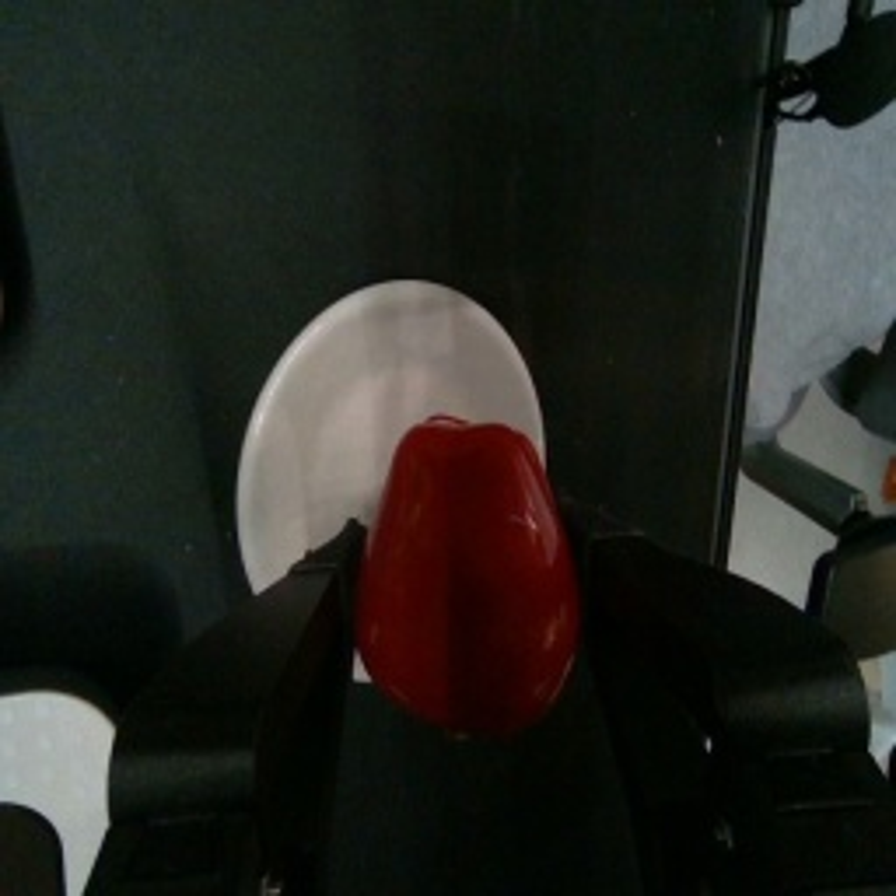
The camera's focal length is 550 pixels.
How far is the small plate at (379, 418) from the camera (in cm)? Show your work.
Physical size: about 9.4 cm
Opposite edges: (240, 473), (513, 346)
Size in the image = sqrt((513 - 240)^2 + (473 - 346)^2) = 301 px
Depth = focal length * physical size / size in the image = 550 * 9.4 / 301 = 17.2 cm
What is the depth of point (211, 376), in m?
0.166
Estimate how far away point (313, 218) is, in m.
0.167
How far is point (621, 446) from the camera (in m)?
0.238
